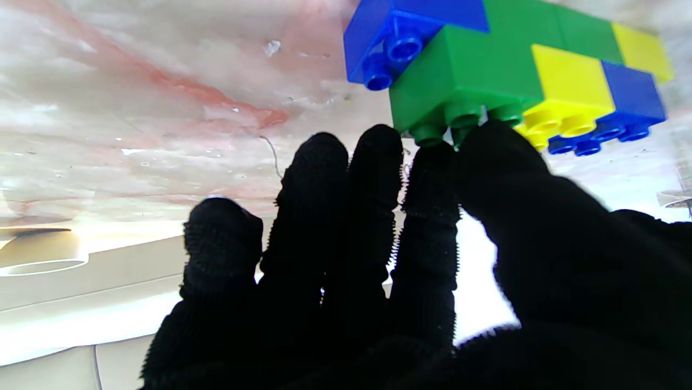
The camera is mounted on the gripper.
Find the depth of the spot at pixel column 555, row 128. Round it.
10 cm
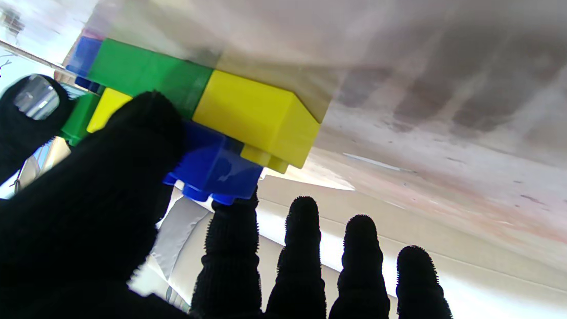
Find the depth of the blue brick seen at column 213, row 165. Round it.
8 cm
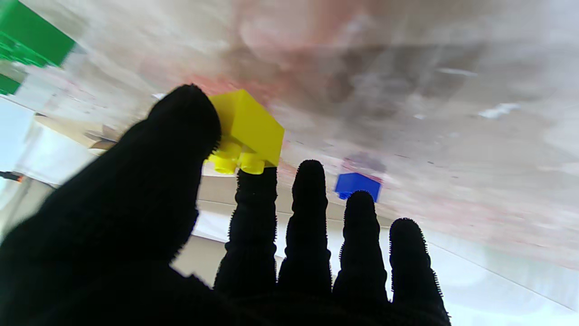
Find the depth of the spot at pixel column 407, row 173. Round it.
19 cm
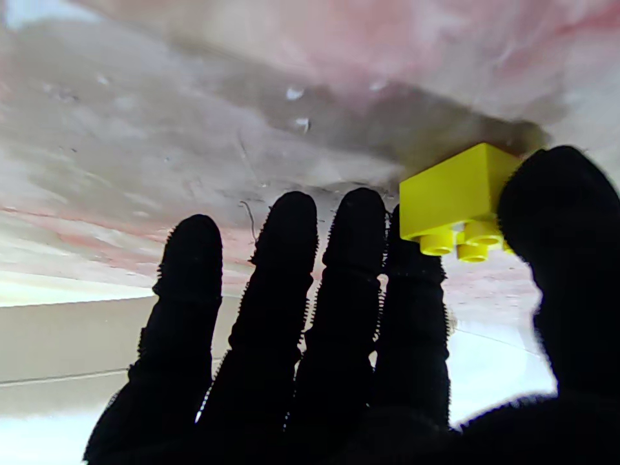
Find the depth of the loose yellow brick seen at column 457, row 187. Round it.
9 cm
